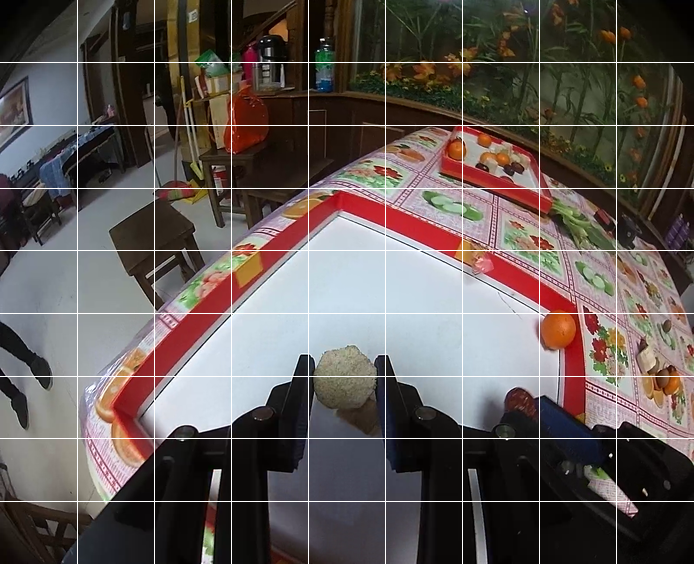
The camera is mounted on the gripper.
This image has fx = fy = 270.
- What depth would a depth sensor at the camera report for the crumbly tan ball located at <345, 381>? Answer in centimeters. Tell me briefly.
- Roughly 10.1 cm from the viewpoint.
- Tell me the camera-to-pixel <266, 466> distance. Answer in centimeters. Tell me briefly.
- Around 6.3 cm.
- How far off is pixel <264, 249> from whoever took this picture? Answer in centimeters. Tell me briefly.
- Maybe 17.6 cm.
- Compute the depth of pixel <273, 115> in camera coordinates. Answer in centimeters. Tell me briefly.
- Around 107.0 cm.
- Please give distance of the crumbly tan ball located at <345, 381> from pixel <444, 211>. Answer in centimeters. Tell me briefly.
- About 25.4 cm, straight-line.
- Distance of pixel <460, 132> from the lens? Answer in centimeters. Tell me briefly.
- Approximately 49.3 cm.
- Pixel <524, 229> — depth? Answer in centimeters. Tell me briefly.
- Somewhere near 28.5 cm.
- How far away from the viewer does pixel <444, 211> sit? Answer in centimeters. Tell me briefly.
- I'd estimate 28.6 cm.
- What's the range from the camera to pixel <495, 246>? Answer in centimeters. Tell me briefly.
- 25.2 cm from the camera.
